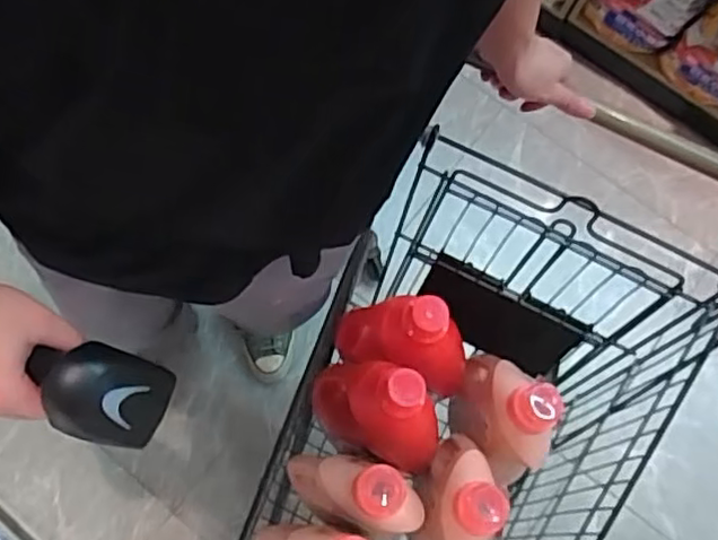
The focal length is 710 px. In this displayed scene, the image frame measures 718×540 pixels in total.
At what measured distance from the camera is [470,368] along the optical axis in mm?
1087

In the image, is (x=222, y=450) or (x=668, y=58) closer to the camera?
(x=222, y=450)

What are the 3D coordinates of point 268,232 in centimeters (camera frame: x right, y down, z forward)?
(-7.1, -2.9, 54.6)

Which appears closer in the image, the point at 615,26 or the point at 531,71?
the point at 531,71

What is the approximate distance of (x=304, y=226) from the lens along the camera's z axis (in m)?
0.541

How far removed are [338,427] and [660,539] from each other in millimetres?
1010

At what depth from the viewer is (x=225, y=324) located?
5.410 feet

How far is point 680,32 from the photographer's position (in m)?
1.735

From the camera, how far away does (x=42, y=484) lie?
156.2 cm

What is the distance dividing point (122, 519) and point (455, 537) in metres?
0.973

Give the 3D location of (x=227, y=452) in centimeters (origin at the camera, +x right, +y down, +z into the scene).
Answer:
(-29.8, 41.2, 160.4)

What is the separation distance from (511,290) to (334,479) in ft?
1.132

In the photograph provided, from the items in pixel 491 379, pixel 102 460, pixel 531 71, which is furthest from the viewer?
pixel 102 460

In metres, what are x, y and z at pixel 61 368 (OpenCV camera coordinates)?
(-0.215, 0.071, 0.503)

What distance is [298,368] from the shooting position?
1.640 meters

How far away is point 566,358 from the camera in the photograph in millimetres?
1034

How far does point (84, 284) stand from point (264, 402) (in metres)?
0.915

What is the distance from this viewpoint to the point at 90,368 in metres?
0.512

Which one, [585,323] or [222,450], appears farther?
[222,450]

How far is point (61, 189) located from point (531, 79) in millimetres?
496

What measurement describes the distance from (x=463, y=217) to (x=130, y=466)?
1.065m

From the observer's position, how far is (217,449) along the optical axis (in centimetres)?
160.8

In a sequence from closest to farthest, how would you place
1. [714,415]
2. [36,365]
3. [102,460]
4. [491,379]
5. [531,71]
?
[36,365] < [531,71] < [491,379] < [102,460] < [714,415]
